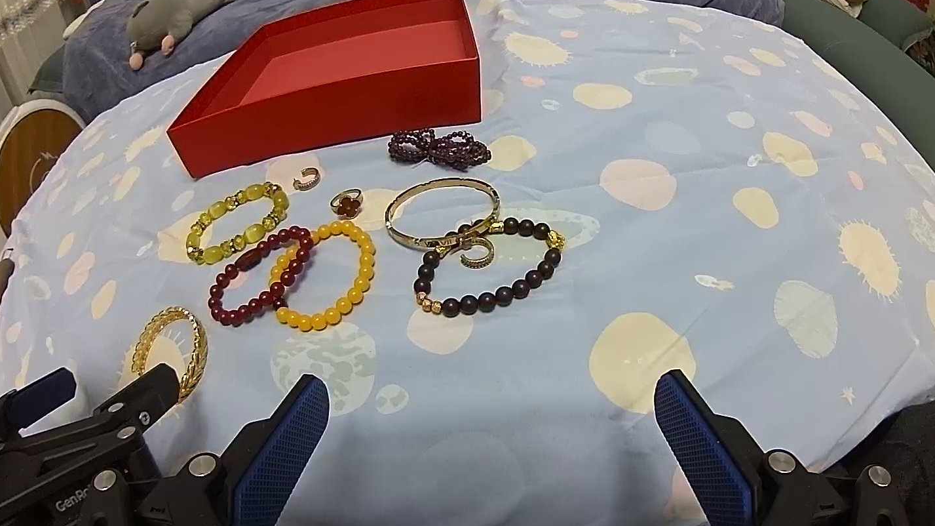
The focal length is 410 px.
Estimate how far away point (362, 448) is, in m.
0.143
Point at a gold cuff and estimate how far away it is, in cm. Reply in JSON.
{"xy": [448, 241], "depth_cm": 19.8}
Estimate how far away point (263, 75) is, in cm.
37.1
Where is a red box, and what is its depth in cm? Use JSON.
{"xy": [382, 77], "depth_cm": 23.0}
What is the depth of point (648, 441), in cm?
13.9
